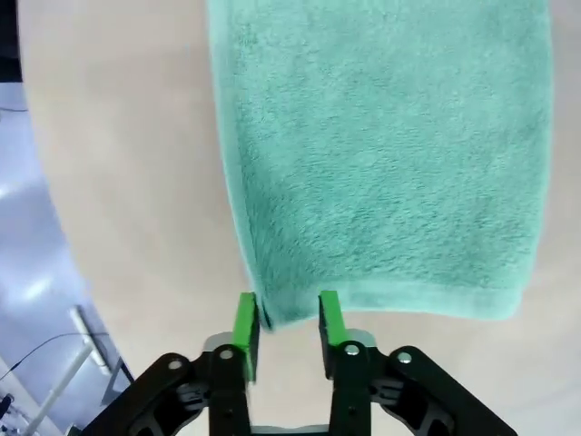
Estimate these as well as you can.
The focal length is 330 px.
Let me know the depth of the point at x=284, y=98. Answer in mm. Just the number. 145
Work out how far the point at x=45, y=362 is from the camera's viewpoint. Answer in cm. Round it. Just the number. 180
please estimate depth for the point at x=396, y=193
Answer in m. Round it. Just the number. 0.16
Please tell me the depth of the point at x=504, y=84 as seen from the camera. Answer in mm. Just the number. 132
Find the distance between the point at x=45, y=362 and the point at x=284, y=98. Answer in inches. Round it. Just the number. 105
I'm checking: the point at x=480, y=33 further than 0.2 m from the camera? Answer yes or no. No.
